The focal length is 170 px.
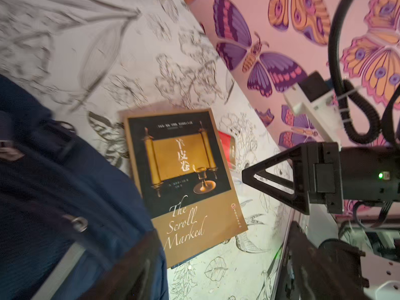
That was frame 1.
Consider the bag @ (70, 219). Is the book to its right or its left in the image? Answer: Right.
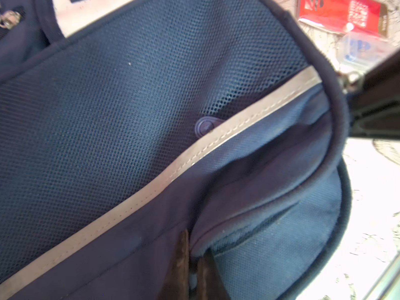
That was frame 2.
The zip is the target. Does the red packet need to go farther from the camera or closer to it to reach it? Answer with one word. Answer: Closer.
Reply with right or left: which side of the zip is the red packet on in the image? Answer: Right.
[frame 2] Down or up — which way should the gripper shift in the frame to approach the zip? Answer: Up.
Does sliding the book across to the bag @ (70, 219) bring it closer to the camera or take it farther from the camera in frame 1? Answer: Closer.
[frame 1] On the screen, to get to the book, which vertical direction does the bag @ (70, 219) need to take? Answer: Up.
